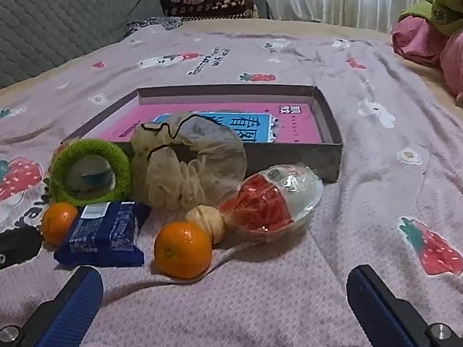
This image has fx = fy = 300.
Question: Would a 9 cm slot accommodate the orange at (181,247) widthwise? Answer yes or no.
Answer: yes

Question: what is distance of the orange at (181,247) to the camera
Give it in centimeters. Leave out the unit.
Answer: 19

